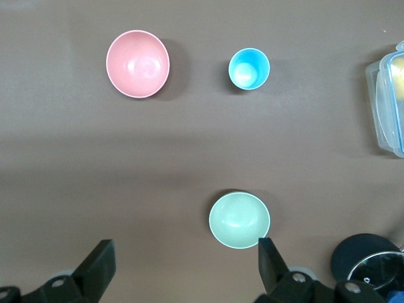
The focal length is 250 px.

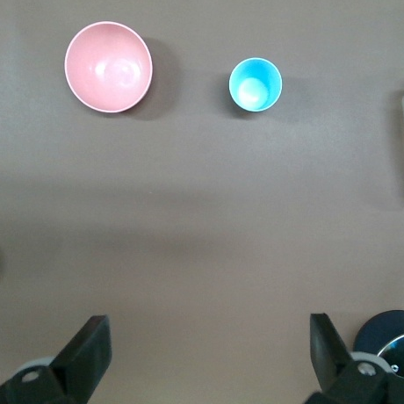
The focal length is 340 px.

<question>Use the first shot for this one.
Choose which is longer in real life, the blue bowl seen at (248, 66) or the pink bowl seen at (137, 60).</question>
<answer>pink bowl</answer>
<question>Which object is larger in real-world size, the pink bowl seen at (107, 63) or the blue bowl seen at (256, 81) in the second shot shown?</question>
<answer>pink bowl</answer>
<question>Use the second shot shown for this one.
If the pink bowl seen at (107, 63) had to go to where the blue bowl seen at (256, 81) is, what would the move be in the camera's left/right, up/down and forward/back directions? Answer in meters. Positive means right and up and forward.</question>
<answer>(0.243, -0.029, 0.001)</answer>
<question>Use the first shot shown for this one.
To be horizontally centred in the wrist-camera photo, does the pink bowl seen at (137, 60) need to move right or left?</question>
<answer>right</answer>
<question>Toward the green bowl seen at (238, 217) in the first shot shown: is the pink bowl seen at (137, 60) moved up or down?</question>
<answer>down</answer>
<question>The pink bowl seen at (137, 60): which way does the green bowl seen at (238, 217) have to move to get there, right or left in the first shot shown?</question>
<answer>left</answer>
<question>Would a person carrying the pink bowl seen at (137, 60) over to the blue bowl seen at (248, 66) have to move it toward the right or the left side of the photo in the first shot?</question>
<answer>right</answer>
